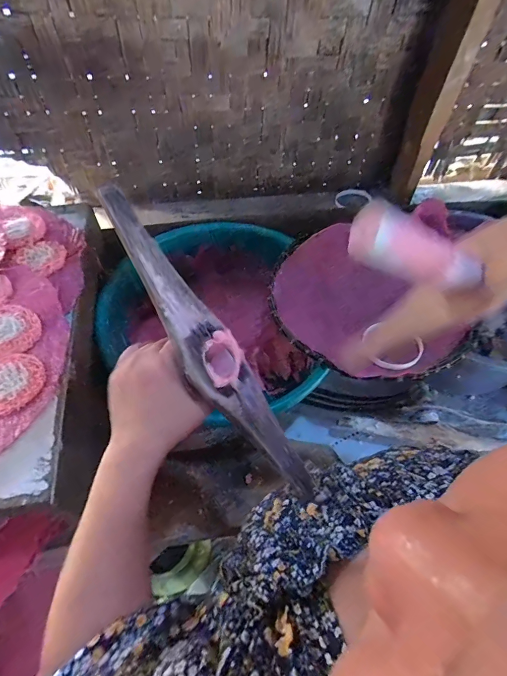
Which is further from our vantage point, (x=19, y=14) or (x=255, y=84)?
(x=255, y=84)

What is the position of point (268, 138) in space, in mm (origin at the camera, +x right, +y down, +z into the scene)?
(34, -455, 826)

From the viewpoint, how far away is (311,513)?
1.043 ft

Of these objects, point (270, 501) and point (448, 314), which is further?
point (270, 501)

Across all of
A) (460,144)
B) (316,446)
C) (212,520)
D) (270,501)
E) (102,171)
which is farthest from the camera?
(460,144)

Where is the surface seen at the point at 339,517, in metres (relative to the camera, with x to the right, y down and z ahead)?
(0.071, 0.148, 0.298)

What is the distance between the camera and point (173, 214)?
862mm

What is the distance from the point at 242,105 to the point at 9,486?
2.563 feet

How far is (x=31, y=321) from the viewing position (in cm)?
50.0

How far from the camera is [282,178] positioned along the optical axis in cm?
90.6

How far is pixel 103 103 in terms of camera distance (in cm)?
71.5

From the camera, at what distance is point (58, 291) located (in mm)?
540

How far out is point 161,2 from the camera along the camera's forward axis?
58.5 cm

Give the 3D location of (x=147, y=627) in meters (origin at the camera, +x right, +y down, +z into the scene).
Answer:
(-0.078, 0.213, 0.266)

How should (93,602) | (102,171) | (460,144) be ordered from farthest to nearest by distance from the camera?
(460,144) → (102,171) → (93,602)

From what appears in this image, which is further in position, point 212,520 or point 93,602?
point 212,520

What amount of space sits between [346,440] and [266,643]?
488mm

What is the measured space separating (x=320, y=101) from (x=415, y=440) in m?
0.710

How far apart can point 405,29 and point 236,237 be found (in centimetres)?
48.2

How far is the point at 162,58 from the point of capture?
65.6 cm

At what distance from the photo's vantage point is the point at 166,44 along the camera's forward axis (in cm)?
63.9

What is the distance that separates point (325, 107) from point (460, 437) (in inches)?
28.33

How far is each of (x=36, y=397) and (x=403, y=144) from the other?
90.2cm
